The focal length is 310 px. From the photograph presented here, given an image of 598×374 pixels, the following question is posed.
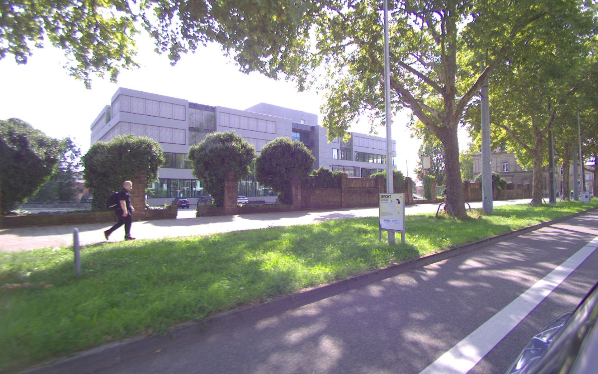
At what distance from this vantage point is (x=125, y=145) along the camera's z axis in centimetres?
1332

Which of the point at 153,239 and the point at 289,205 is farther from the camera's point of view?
the point at 289,205

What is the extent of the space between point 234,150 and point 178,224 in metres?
5.96

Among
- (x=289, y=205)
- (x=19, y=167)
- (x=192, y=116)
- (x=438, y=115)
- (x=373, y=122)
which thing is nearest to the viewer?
(x=19, y=167)

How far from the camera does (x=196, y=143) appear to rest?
17488 mm

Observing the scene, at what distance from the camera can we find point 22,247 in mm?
7192

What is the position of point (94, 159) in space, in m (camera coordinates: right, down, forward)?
(-8.45, -0.96, 13.04)

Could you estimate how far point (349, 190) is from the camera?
2331cm

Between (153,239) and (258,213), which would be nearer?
(153,239)

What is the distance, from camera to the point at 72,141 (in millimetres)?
53018

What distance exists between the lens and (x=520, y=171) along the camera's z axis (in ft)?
216

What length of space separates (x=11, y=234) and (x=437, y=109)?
58.0 feet

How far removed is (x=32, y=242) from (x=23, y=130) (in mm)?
6062

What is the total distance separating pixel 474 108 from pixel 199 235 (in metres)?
26.6

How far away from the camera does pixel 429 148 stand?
2385 inches

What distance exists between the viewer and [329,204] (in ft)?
71.5

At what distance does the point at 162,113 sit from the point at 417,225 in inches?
1820

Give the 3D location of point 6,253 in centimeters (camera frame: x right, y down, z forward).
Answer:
(-578, 135, 620)

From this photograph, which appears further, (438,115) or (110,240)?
(438,115)

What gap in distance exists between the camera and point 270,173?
19.9 metres

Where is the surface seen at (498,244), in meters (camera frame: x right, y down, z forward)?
(5.34, 1.53, 8.11)

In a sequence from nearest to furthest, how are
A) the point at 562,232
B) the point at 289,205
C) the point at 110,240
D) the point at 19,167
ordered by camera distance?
the point at 110,240 → the point at 562,232 → the point at 19,167 → the point at 289,205

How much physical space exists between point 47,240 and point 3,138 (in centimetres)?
533
